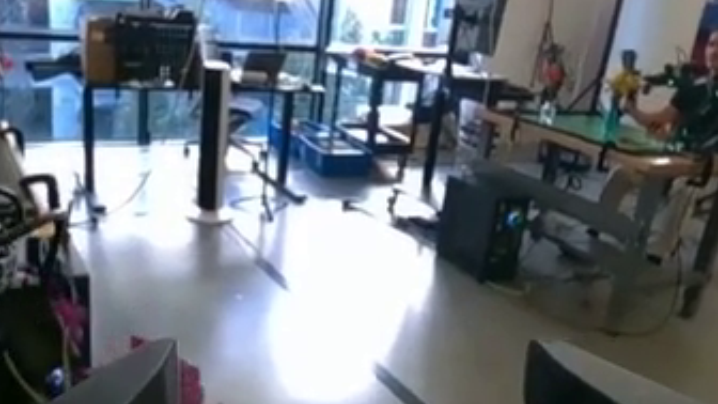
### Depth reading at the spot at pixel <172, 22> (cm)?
Approx. 365 cm.

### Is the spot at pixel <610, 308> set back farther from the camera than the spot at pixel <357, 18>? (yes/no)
No.

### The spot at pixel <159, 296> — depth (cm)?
Approx. 302 cm.

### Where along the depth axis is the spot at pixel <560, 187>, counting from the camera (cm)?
Approx. 354 cm.

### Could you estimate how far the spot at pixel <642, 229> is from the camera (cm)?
Approx. 323 cm.

